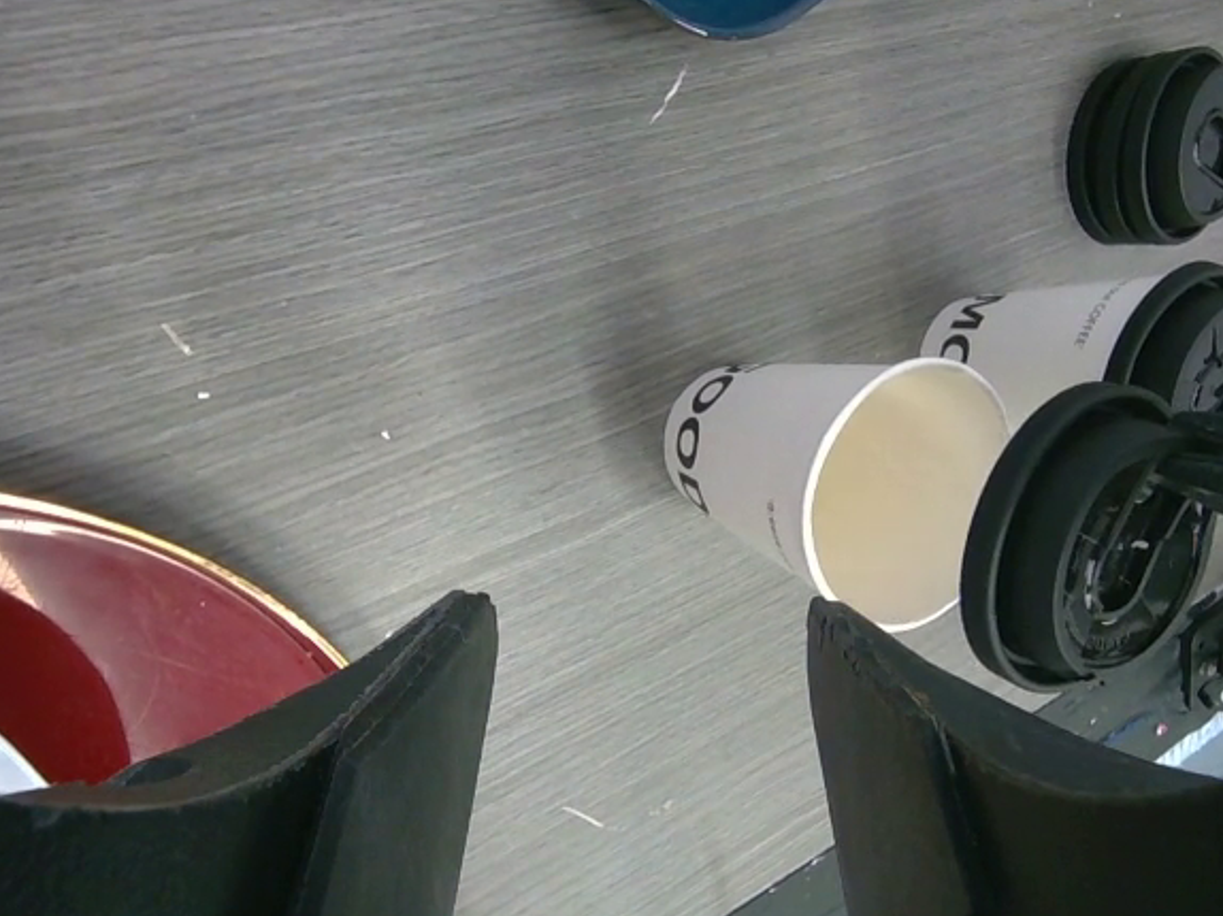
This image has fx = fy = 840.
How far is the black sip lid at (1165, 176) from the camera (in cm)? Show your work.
Physical size ≈ 8.5 cm
Edges: (1165, 54), (1165, 243)
Apparent size = 243 − 54 = 189 px
Depth = focal length × physical size / apparent size = 840 × 8.5 / 189 = 37.8 cm
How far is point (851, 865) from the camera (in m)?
0.116
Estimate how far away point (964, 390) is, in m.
0.260
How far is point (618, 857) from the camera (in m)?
0.378
